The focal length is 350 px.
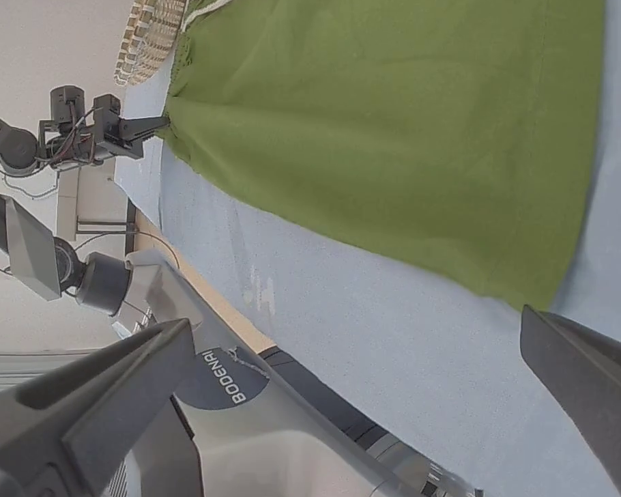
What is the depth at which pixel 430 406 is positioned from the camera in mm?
160

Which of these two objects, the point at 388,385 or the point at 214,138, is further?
the point at 214,138

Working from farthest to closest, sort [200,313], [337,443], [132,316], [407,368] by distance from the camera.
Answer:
1. [132,316]
2. [200,313]
3. [337,443]
4. [407,368]

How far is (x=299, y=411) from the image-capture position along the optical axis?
25.7cm

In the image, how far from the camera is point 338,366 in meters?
0.214

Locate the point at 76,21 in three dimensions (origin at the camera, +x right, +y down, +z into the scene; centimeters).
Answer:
(-175.6, -149.4, 195.4)

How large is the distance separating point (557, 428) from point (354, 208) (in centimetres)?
13.1

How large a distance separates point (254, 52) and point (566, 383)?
0.284 meters

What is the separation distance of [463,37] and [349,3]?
0.309ft

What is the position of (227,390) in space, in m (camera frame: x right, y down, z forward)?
(-0.064, 0.110, 0.275)

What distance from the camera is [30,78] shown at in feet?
6.759

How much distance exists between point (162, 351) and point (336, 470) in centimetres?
17.5

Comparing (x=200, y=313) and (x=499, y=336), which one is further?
(x=200, y=313)

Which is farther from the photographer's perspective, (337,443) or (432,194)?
(337,443)

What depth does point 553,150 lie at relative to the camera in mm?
104

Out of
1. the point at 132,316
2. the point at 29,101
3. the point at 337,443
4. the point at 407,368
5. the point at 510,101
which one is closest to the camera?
the point at 510,101

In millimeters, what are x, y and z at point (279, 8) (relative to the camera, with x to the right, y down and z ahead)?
(-27, -175, 224)

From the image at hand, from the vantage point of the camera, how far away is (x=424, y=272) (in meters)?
0.158

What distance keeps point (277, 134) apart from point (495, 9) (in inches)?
5.73

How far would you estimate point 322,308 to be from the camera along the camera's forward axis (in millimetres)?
222

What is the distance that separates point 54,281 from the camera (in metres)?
0.444

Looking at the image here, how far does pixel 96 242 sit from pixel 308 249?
366.2 cm

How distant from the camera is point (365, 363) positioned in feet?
0.640
